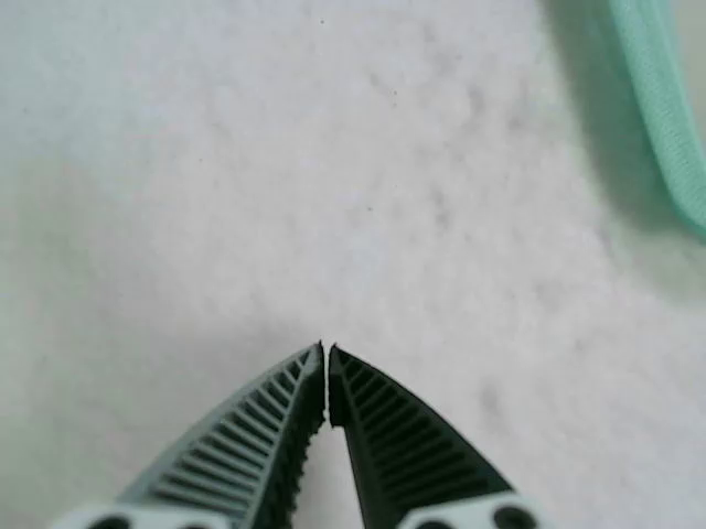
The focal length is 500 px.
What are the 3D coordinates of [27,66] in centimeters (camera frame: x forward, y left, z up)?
(20.0, 13.2, 8.0)

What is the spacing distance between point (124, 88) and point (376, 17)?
10.2cm

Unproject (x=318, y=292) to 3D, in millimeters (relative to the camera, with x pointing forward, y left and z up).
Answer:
(176, 13, -9)

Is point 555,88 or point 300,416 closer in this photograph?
point 300,416

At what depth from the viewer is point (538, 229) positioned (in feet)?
0.572

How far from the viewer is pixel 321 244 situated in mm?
179

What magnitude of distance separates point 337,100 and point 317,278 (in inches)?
2.68

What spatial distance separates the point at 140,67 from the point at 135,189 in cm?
5.0

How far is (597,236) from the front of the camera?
17.2cm

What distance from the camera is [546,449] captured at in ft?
0.538

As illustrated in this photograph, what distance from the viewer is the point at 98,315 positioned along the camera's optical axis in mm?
180

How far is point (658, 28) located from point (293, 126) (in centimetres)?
13.5

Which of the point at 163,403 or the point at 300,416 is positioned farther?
the point at 163,403

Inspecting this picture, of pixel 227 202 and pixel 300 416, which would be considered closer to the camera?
pixel 300 416

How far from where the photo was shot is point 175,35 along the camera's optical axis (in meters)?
0.198

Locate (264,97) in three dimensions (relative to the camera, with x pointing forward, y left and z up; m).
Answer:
(0.190, 0.034, 0.064)

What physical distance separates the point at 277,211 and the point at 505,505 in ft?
0.432

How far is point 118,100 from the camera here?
0.195 m

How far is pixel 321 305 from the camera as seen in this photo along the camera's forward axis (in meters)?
0.175

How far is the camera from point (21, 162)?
193mm

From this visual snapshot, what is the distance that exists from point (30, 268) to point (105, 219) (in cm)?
3.3
